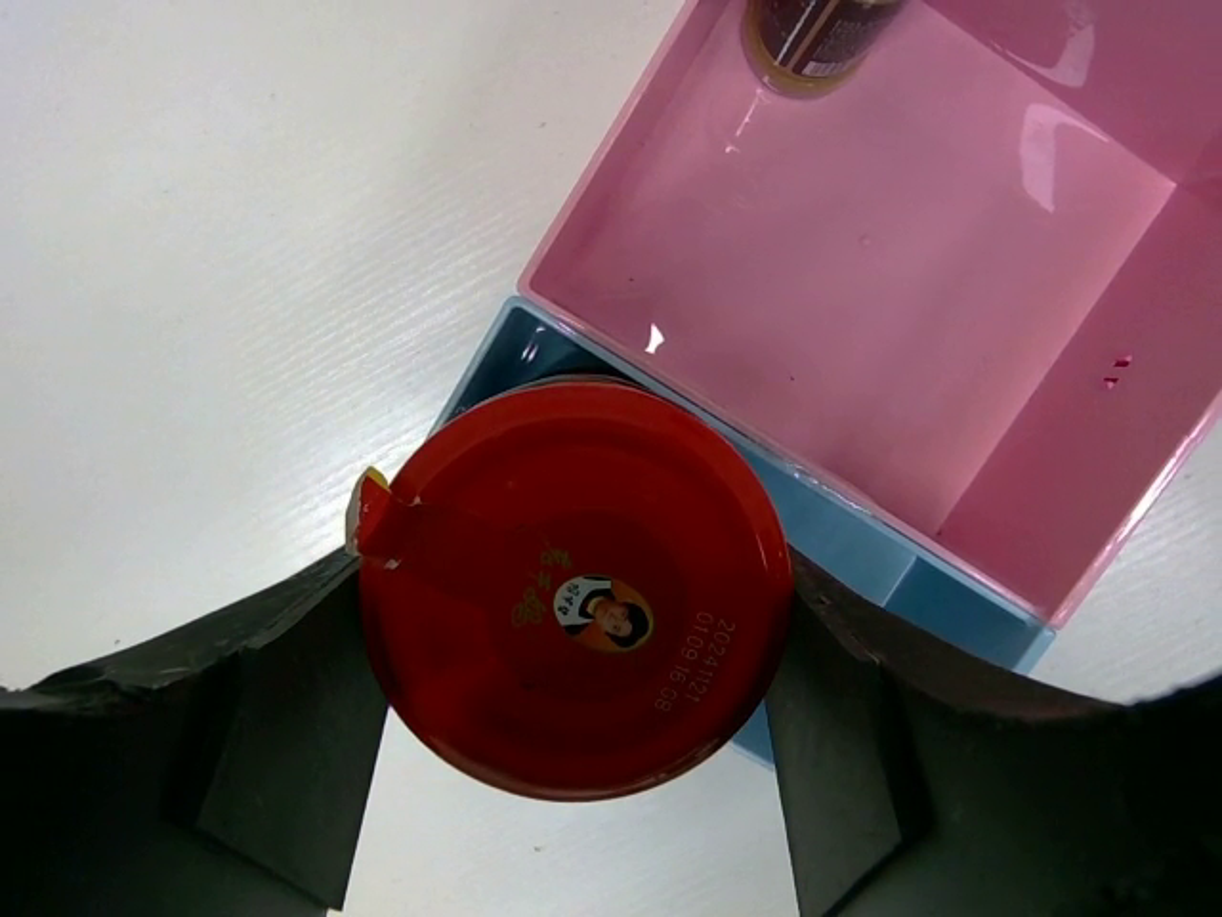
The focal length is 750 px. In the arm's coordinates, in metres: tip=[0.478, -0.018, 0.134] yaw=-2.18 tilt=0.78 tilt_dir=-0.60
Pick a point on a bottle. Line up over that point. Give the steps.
Bottle: pixel (804, 42)
Spot straight below the gripper: (580, 549)
Gap right in the image ≈ 0.057 m
Gap up in the image ≈ 0.126 m
Image right, in the arm's axes = (cos(yaw), sin(yaw)) = (cos(-2.18), sin(-2.18)) = (-0.572, -0.820)
Image up, in the arm's axes = (-sin(yaw), cos(yaw)) = (0.820, -0.572)
Move = gap right * image right + gap up * image up = 0.057 * (-0.572, -0.820) + 0.126 * (0.820, -0.572) = (0.071, -0.119) m
New position = tip + move = (0.478, -0.018) + (0.071, -0.119) = (0.549, -0.137) m
Distance to move = sqrt(0.071^2 + (-0.119)^2) = 0.139 m
Lined up before the move (within 0.02 m)? 0.139 >= 0.02, so no
